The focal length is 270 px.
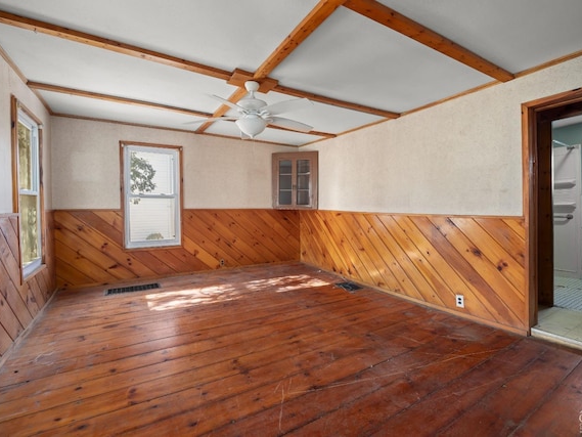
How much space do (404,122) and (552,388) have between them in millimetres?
2975

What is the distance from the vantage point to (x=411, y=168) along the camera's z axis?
11.4 ft

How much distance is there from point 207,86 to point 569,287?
5.38m

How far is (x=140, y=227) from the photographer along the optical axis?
4.39m

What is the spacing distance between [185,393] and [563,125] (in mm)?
6285

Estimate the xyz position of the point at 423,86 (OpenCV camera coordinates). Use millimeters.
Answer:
(1359, -1348, 2801)

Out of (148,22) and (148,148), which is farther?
(148,148)

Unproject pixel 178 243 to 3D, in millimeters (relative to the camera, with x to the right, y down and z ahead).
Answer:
(-1903, 416, 4610)

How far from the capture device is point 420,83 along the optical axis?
8.98ft

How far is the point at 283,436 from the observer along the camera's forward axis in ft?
4.57

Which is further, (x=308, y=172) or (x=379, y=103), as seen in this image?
(x=308, y=172)

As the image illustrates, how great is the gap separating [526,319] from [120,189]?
5203 millimetres

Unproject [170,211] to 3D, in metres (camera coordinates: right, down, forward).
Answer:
(-2.04, -0.12, 4.60)

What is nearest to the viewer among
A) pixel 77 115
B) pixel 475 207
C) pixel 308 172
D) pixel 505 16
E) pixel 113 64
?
pixel 505 16

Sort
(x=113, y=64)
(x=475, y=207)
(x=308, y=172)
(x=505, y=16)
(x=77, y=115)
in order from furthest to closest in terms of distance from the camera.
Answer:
(x=308, y=172), (x=77, y=115), (x=475, y=207), (x=113, y=64), (x=505, y=16)

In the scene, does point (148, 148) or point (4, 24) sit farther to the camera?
point (148, 148)

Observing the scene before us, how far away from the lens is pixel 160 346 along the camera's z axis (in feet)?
7.52

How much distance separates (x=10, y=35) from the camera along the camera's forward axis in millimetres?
2000

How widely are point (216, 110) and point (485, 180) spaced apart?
3.21 meters

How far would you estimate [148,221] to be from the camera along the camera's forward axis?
4463 mm

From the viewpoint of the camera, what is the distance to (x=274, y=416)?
1.53m

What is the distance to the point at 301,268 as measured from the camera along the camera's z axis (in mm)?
5247

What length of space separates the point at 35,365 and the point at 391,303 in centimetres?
341
